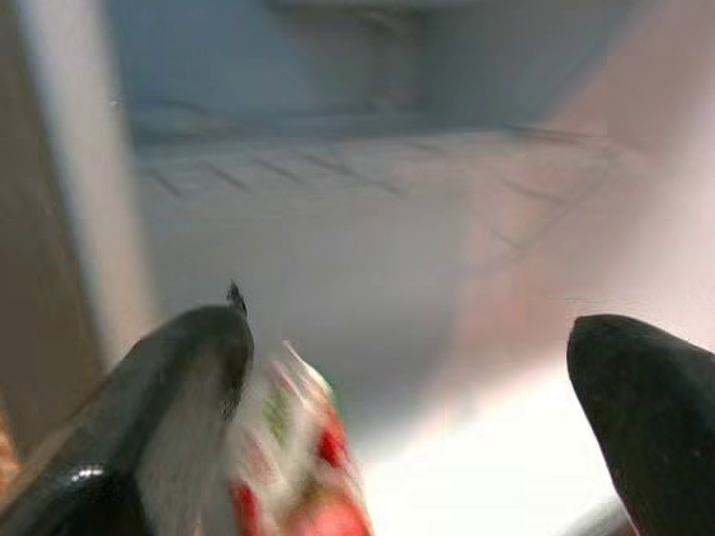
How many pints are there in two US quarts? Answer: Four pints
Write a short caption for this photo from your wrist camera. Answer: Red and clear item beside dark gripper fingers
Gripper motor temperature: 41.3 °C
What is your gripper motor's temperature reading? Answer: 41.3 °C
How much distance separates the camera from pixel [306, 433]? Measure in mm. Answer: 217
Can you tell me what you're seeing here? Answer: I see my two dark gripper fingers in front of a blurry, pale interior with ridged edges, and a shiny red, white and green item near the left finger.
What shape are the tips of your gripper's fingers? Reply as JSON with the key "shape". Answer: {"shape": "rounded"}
